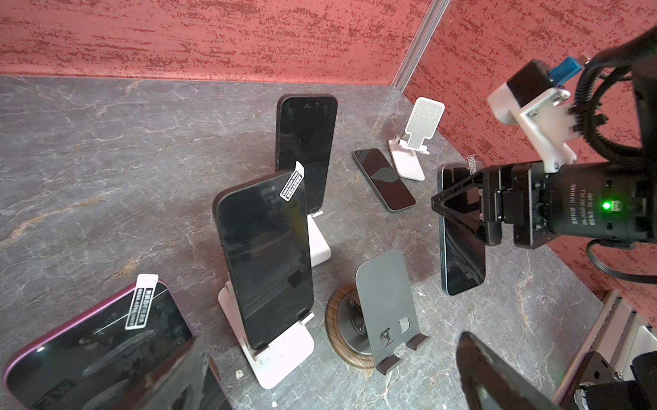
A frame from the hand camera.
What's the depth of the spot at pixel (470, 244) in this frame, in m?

I'd estimate 0.303 metres.

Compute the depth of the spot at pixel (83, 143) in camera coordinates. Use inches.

About 13.7 inches.

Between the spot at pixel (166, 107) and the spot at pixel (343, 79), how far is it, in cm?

Best guess: 46.7 centimetres.

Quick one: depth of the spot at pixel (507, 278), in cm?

Its depth is about 44.4 centimetres.

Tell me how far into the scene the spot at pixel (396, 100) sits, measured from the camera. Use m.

0.738 metres from the camera.

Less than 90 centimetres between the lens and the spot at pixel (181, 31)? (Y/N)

Y

